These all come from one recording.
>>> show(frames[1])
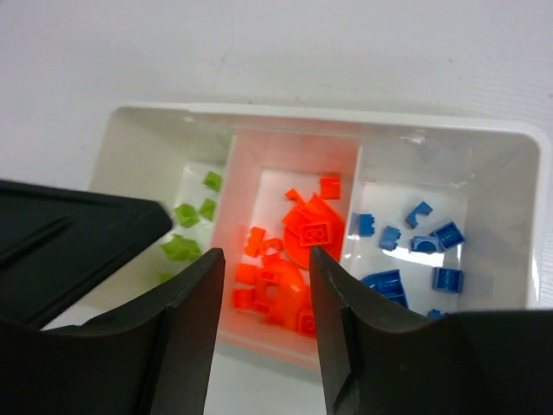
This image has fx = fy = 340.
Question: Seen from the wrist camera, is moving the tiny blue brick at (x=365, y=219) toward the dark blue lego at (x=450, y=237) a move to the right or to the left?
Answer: right

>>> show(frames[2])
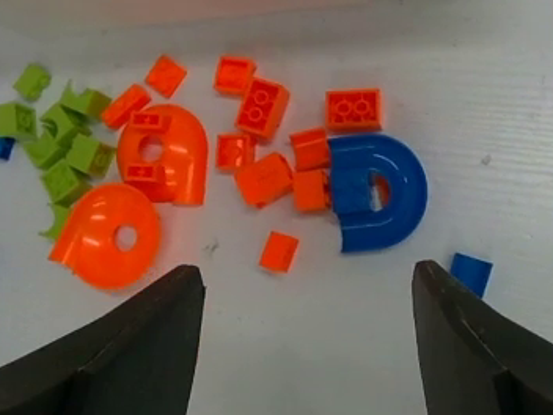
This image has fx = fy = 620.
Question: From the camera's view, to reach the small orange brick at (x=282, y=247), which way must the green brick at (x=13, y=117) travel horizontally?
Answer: right

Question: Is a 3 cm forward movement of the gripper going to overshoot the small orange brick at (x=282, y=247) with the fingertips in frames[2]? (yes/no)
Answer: no

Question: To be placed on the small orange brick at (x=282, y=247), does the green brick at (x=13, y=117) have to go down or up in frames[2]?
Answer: down

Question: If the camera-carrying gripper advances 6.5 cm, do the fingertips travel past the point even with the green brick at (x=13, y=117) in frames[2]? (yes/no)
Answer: no

